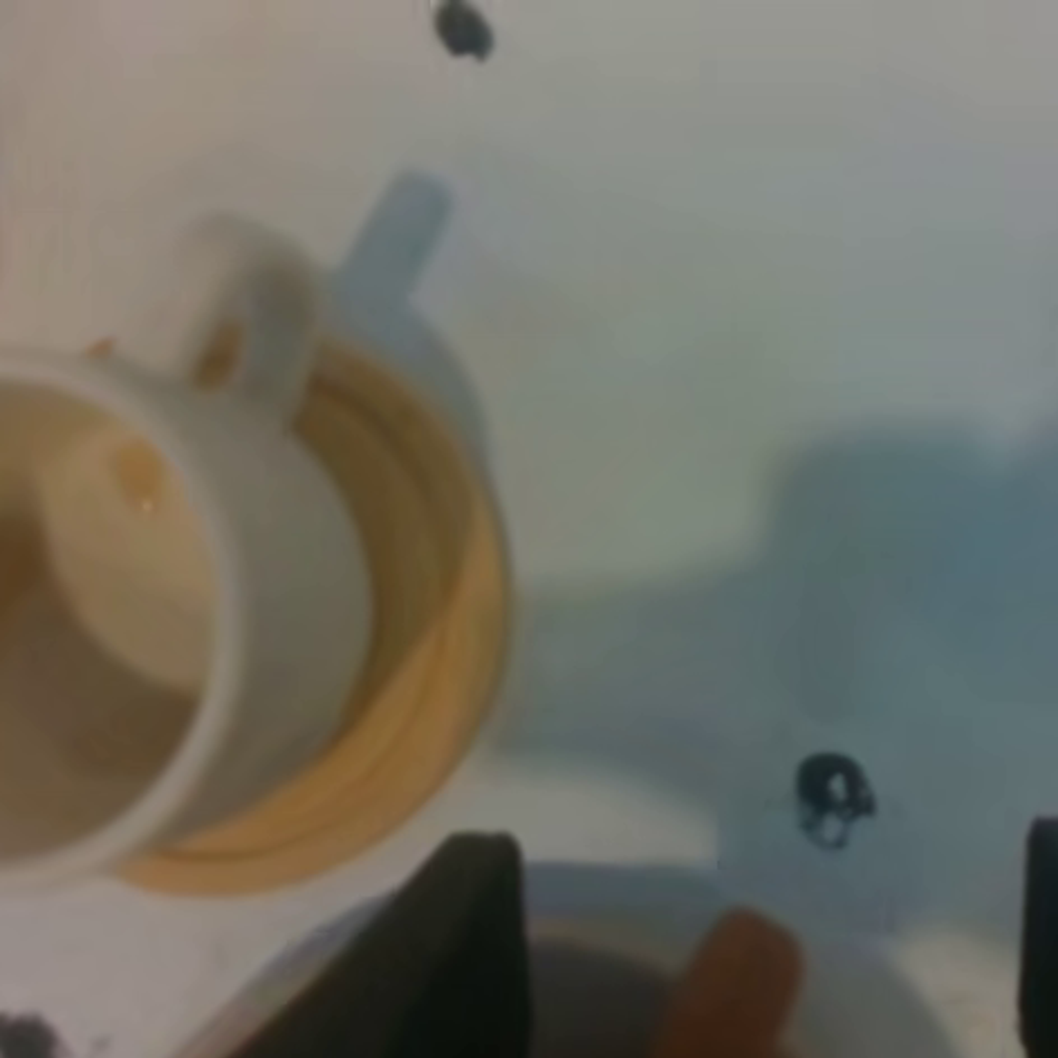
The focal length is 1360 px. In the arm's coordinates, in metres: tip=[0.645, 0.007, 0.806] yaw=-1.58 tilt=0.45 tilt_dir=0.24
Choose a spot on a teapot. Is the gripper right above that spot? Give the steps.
Teapot: at (740, 994)
Spot straight below the gripper: (773, 799)
Error right in the picture ≈ -0.004 m
Error up in the picture ≈ -0.022 m
Picture right, in the arm's axes = (cos(yaw), sin(yaw)) = (cos(-1.58), sin(-1.58)) = (-0.009, -1.000)
Picture up, in the arm's axes = (-sin(yaw), cos(yaw)) = (1.000, -0.009)
Move = error right · picture right + error up · picture up = -0.004 · (-0.009, -1.000) + (-0.022) · (1.000, -0.009) = (-0.022, 0.004) m
Target = tip + move = (0.645, 0.007) + (-0.022, 0.004) = (0.623, 0.011) m
Length of the move = √((-0.022)² + 0.004²) = 0.022 m
Lined up (within 0.02 m)? 0.022 ≥ 0.02, so no
